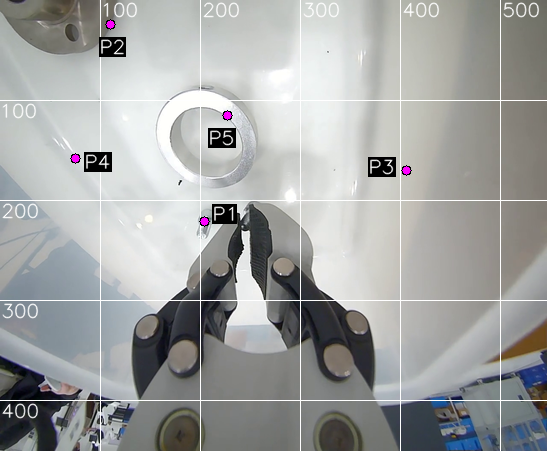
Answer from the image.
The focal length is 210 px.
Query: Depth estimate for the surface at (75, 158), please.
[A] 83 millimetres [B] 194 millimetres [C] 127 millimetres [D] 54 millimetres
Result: [C] 127 millimetres
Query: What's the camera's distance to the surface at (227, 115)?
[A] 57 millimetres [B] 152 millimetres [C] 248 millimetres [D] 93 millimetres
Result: [D] 93 millimetres
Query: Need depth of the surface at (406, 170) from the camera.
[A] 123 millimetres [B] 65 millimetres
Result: [A] 123 millimetres
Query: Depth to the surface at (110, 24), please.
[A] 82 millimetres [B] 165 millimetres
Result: [A] 82 millimetres
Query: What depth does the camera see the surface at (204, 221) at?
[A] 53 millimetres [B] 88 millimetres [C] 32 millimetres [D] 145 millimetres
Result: [D] 145 millimetres
